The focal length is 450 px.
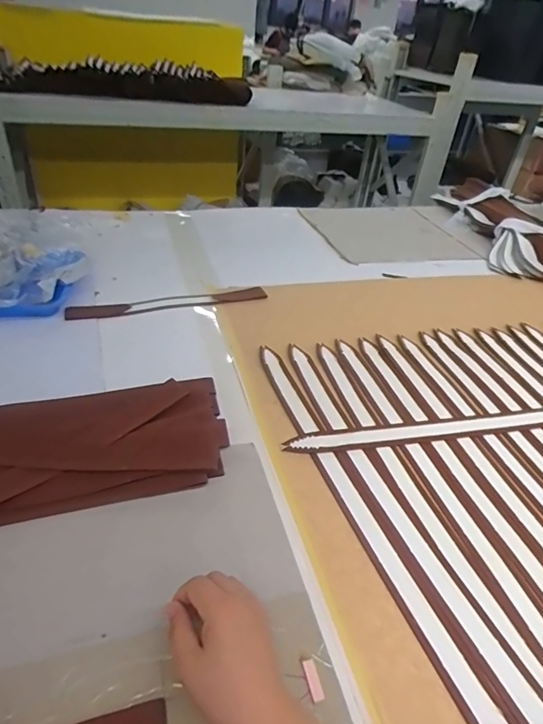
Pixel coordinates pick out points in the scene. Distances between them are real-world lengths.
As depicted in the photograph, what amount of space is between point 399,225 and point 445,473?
0.911 m

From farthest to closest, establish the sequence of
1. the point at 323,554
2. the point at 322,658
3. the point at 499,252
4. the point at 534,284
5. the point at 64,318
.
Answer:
the point at 499,252
the point at 534,284
the point at 64,318
the point at 323,554
the point at 322,658

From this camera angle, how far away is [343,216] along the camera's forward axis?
126.9 centimetres

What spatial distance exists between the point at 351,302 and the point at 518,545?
490mm

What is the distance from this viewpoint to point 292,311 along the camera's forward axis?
0.810 metres

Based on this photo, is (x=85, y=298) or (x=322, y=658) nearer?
(x=322, y=658)

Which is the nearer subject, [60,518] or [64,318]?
[60,518]

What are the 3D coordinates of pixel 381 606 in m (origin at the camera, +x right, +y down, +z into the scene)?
(0.103, 0.229, 0.419)

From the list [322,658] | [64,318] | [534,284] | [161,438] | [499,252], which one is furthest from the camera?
[499,252]

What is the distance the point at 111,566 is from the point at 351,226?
1.028m

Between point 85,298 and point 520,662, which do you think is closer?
point 520,662

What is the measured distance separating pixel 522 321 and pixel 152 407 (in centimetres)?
72.4

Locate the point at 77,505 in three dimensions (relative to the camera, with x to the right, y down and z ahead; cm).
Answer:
(-20.8, 15.4, 48.0)

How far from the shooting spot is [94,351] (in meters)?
0.791

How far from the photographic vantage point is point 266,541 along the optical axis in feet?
1.496

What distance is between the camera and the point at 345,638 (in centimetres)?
39.6

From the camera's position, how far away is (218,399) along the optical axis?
0.621 meters

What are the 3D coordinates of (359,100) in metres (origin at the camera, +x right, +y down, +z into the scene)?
(0.469, -1.391, 2.381)

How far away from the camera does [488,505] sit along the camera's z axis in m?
0.522

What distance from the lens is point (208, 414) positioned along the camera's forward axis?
56.9 cm

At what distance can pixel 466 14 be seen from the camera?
2.116m

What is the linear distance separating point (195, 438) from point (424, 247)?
2.951 ft

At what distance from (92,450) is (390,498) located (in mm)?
354
